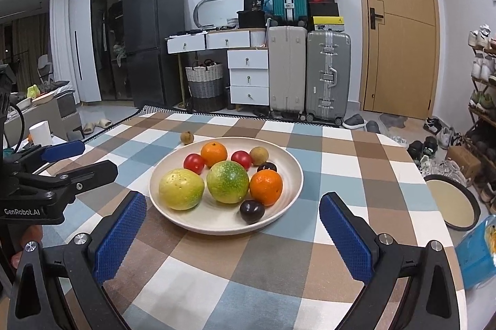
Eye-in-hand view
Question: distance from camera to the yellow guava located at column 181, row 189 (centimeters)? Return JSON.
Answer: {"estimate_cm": 21.1}

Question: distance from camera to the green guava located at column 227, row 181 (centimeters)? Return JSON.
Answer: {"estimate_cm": 21.8}

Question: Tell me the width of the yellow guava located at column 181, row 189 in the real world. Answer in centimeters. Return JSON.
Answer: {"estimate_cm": 5.1}

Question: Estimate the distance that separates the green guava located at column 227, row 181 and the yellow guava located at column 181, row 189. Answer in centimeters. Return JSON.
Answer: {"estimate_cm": 5.0}

